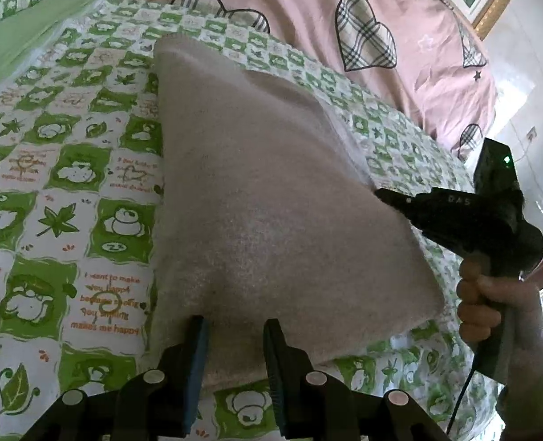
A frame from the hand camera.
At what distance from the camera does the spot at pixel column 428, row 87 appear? around 60.8 cm
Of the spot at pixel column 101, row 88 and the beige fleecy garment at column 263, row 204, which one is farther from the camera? the spot at pixel column 101, row 88
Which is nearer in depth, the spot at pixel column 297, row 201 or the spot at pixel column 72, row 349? the spot at pixel column 72, row 349
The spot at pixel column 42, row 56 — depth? around 19.5 cm
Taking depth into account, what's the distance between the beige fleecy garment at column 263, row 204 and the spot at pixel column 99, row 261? around 9.2 cm
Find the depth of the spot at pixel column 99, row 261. around 12.4 cm
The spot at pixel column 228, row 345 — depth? around 11.0 cm
